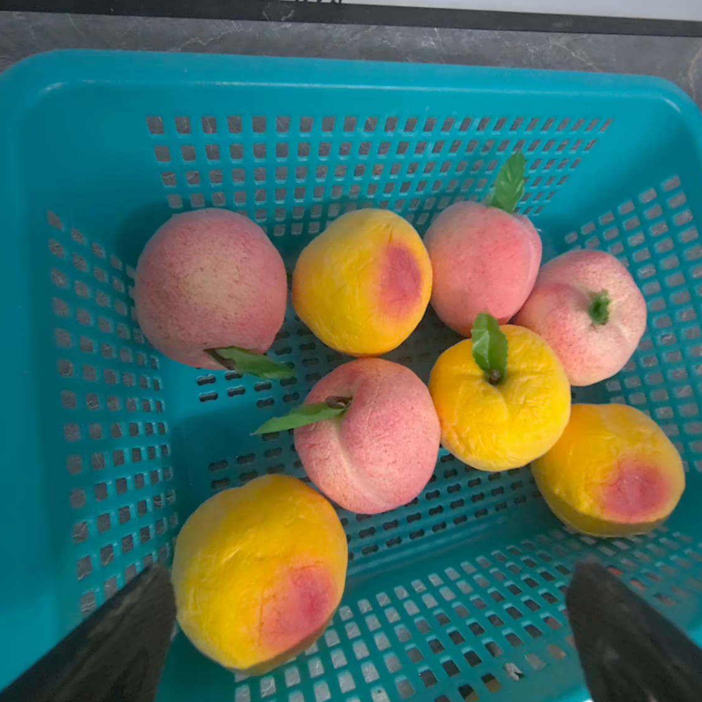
From this photo, how wide is the pink peach located at [209, 290] (cm)? ~6.6 cm
The pink peach located at [209, 290] is how far from the camera (cm)? ~17.7 cm
Please tell me the depth of the turquoise basket as seen from the camera. (Unit: cm) ~17.0 cm
